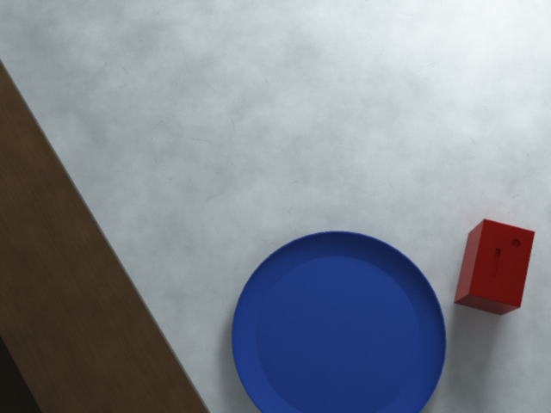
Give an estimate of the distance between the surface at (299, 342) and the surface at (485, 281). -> 16.6 cm
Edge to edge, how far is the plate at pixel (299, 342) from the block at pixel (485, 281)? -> 1.5 cm
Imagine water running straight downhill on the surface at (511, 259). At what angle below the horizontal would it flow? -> 0 degrees
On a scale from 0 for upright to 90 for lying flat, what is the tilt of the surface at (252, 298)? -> 65 degrees
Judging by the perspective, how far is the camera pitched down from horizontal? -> 76 degrees
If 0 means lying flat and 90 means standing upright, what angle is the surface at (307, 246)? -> 28 degrees
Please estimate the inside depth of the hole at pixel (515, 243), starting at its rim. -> 0.3 cm
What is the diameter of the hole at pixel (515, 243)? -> 0.7 cm
